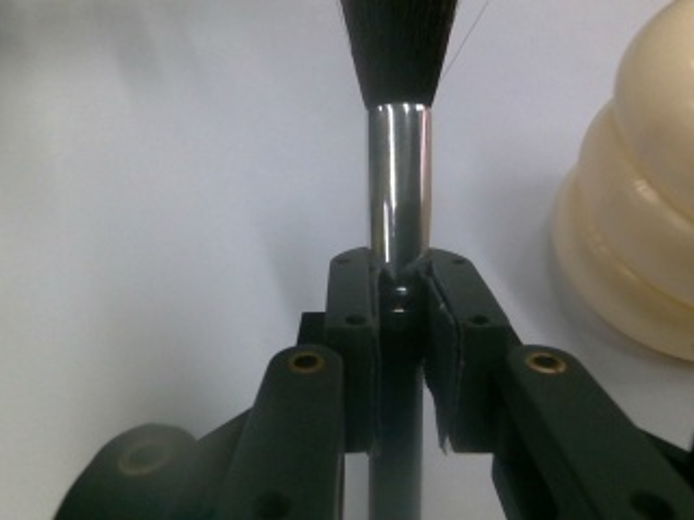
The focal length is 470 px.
(1) Estimate how far from the lens the point at x=437, y=345 is.
Solution: 8.5 centimetres
(2) Camera-to-point at x=597, y=317 range?
Solution: 18.9 centimetres
(3) Point to a white table.
Solution: x=146, y=217
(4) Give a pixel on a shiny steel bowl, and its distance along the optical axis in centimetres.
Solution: not visible
